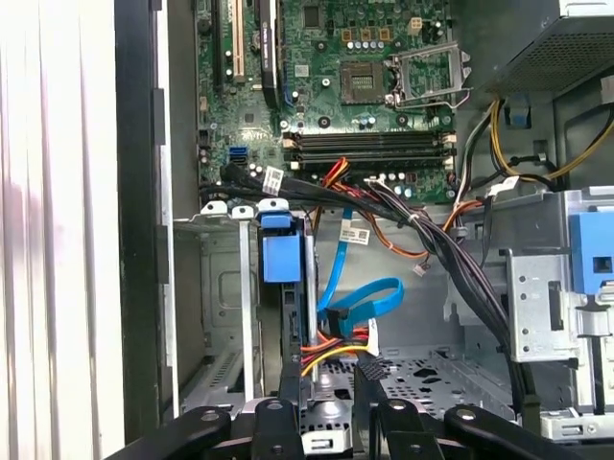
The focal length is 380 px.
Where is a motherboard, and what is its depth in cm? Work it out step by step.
Position in the image: (310, 83)
Edge pixels: (198, 101), (457, 101)
Apparent size = 457 - 198 = 259 px
Real size ≈ 24.3 cm
Distance = focal length * real size / apparent size = 380 * 24.3 / 259 = 35.7 cm
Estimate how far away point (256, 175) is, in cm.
36.2
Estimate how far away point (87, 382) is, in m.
0.372
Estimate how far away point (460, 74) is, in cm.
34.2
